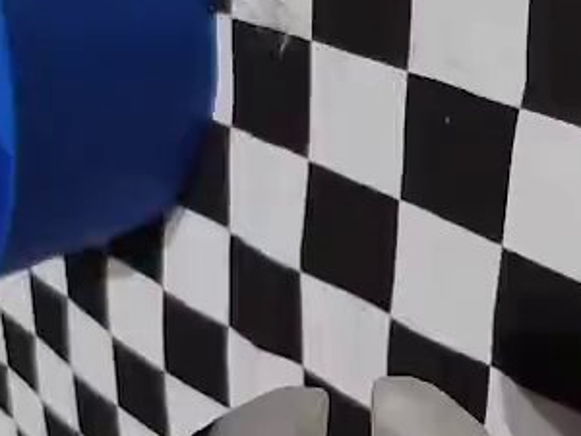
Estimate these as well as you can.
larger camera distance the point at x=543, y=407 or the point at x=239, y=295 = point at x=239, y=295
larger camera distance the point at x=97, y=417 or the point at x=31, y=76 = point at x=97, y=417
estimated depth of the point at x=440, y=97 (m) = 0.15
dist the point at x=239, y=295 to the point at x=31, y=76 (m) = 0.06
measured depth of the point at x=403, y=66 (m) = 0.15
